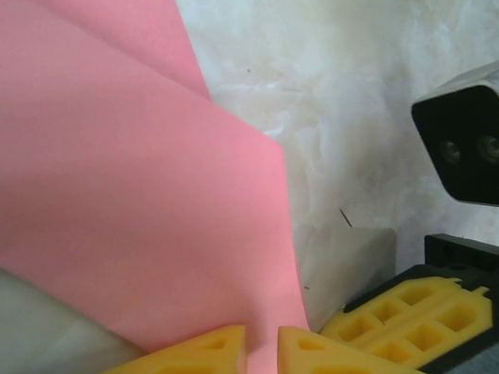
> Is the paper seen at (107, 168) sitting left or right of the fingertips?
My answer: left.
